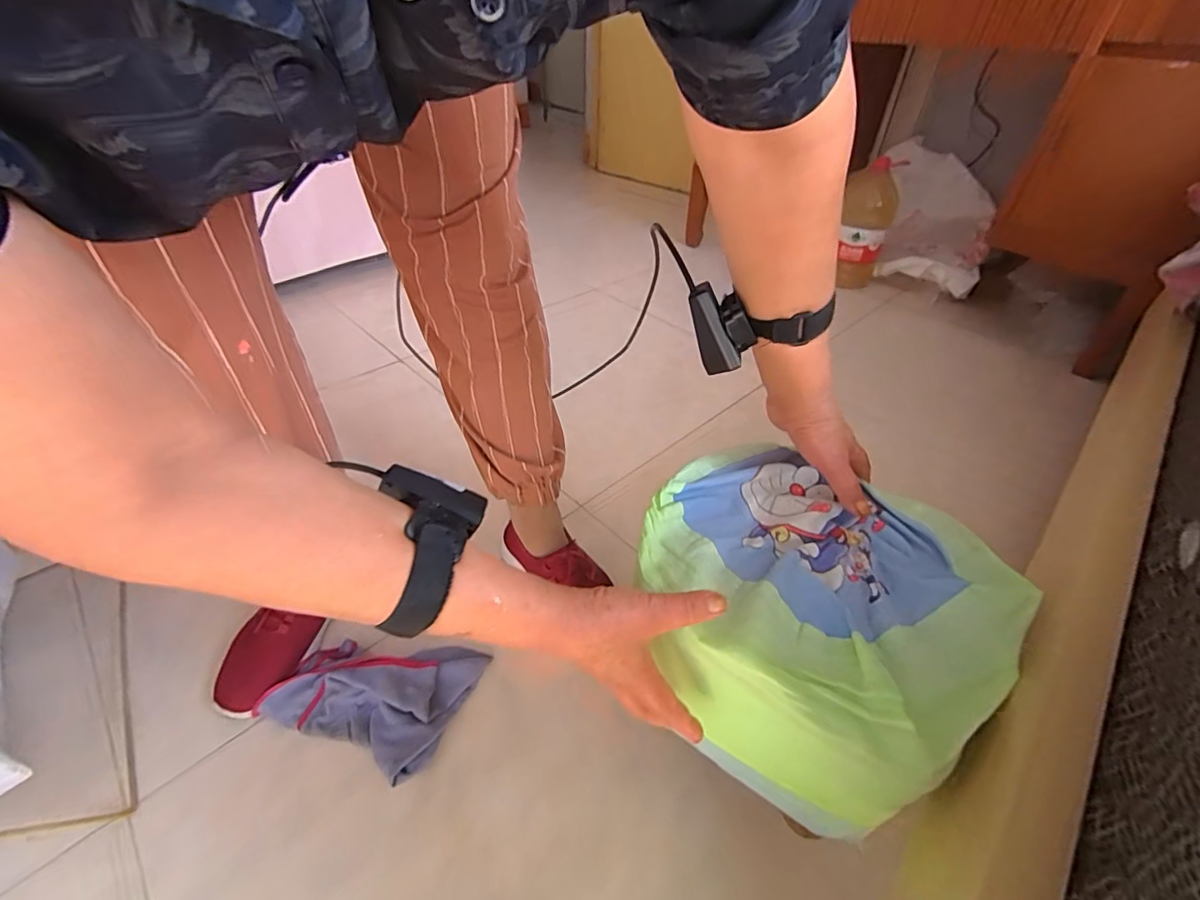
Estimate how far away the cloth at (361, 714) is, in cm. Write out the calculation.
Edge pixels: (273, 688), (425, 765)
True size ≈ 19.1 cm
Size in pixels = √((425 - 273)² + (765 - 688)²) = 170 px
Focal length ≈ 510 px
Depth = focal length · true size / size in pixels = 510 · 19.1 / 170 = 57.3 cm
